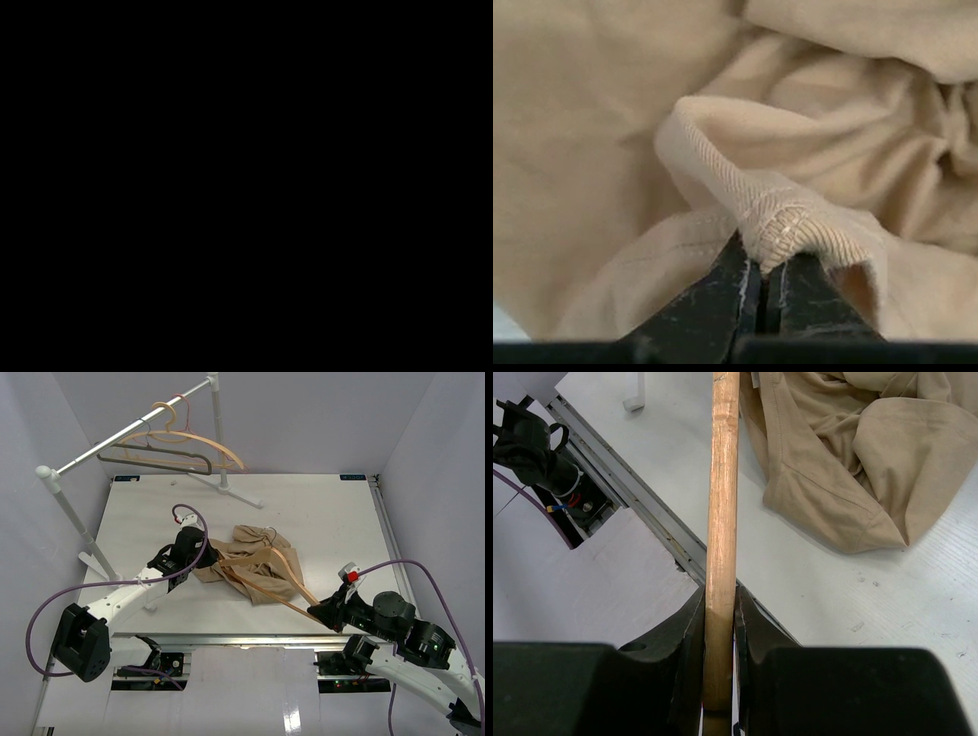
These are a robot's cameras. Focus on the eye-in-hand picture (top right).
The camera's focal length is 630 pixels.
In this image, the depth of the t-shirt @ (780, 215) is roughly 0.120 m.
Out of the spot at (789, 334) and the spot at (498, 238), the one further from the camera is the spot at (498, 238).
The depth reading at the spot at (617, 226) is 0.247 m.
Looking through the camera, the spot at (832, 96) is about 0.263 m away.
